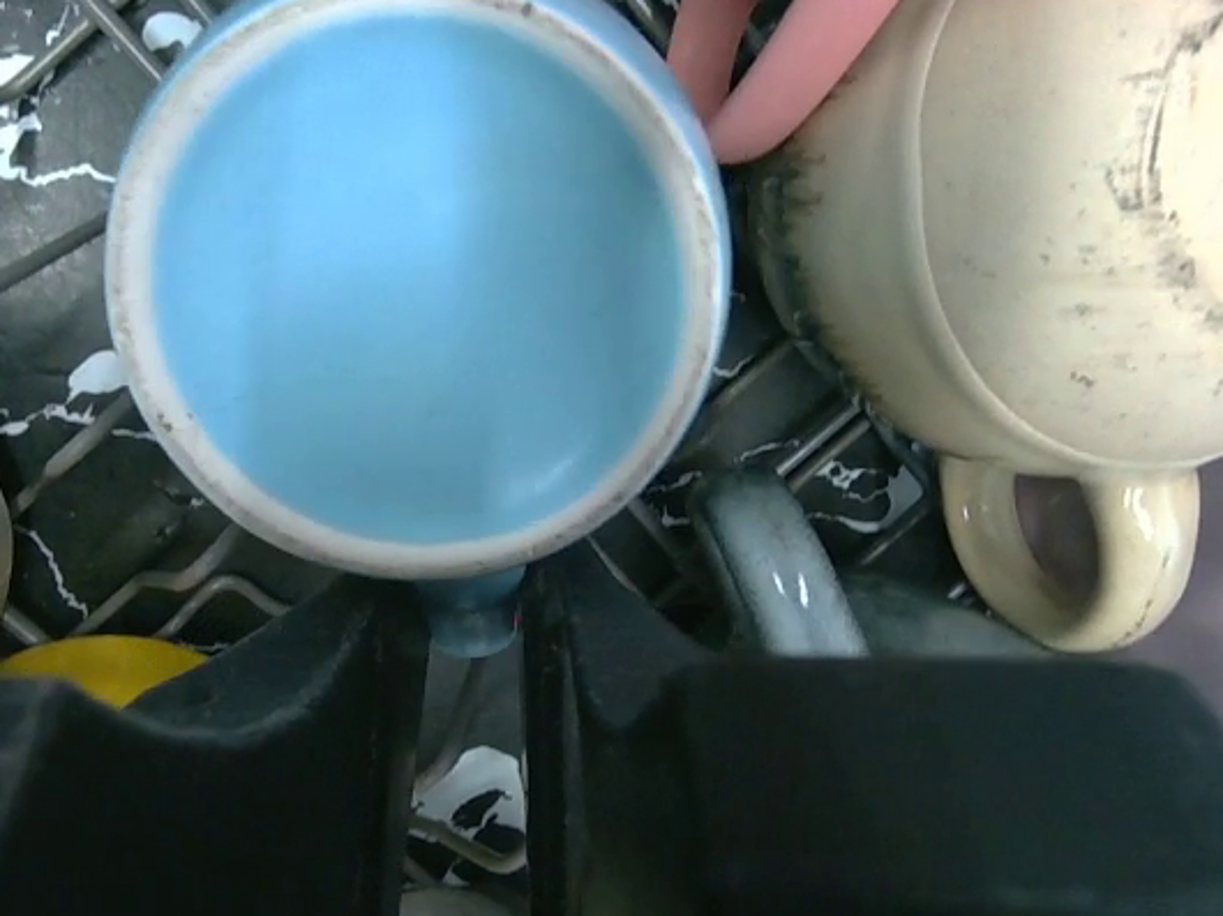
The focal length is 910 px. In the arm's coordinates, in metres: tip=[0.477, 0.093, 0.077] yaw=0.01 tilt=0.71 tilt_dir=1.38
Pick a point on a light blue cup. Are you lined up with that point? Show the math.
Light blue cup: pixel (421, 241)
Going straight down, the gripper lands at: (478, 523)
Gap right in the image ≈ -0.014 m
Gap up in the image ≈ 0.045 m
Image right, in the arm's axes = (cos(yaw), sin(yaw)) = (cos(0.01), sin(0.01)) = (1.000, 0.010)
Image up, in the arm's axes = (-sin(yaw), cos(yaw)) = (-0.010, 1.000)
Move = gap right · image right + gap up · image up = -0.014 · (1.000, 0.010) + 0.045 · (-0.010, 1.000) = (-0.014, 0.045) m
Goal = tip + move = (0.477, 0.093) + (-0.014, 0.045) = (0.463, 0.138) m
Distance to move = √((-0.014)² + 0.045²) = 0.047 m
Lined up (within 0.02 m)? 0.047 ≥ 0.02, so no
